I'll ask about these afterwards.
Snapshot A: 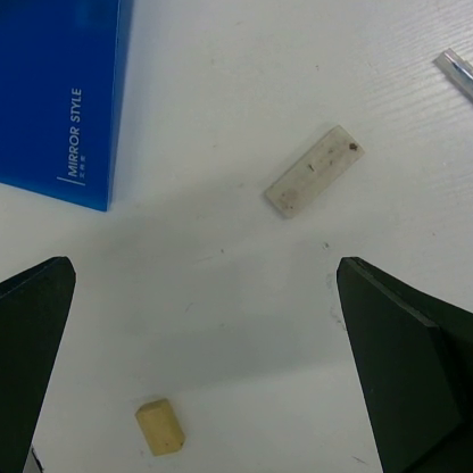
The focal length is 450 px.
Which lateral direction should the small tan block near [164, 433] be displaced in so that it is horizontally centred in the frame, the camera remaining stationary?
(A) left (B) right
B
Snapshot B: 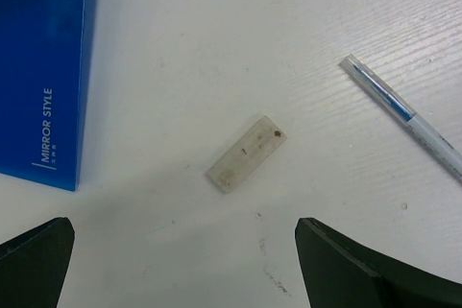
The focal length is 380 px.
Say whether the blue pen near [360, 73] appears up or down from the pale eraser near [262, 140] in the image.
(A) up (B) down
A
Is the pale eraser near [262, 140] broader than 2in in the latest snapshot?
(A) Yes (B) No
B
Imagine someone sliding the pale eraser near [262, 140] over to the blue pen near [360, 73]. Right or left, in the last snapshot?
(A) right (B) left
A
